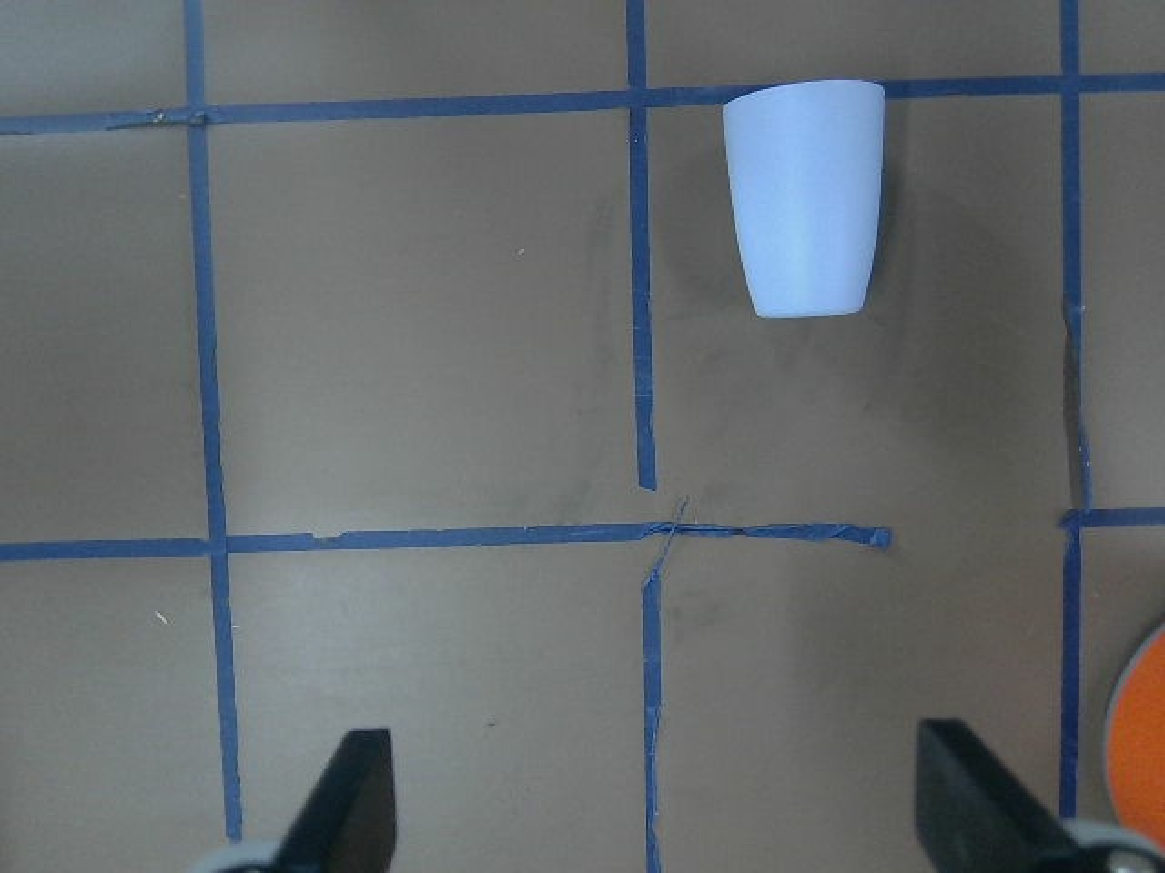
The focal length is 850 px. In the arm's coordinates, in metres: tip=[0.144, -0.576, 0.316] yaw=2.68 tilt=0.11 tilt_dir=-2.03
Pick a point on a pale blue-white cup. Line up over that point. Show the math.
Pale blue-white cup: at (803, 144)
Going straight down, the gripper lands at: (613, 542)
Offset right in the image ~ 0.091 m
Offset up in the image ~ 0.194 m
Image right, in the arm's axes = (cos(yaw), sin(yaw)) = (cos(2.68), sin(2.68)) = (-0.895, 0.445)
Image up, in the arm's axes = (-sin(yaw), cos(yaw)) = (-0.445, -0.895)
Move = offset right * image right + offset up * image up = 0.091 * (-0.895, 0.445) + 0.194 * (-0.445, -0.895) = (-0.168, -0.133) m
Target = tip + move = (0.144, -0.576) + (-0.168, -0.133) = (-0.024, -0.709) m
Distance to move = sqrt((-0.168)**2 + (-0.133)**2) = 0.214 m
Lined up before moving (within 0.02 m)? 0.214 >= 0.02, so no
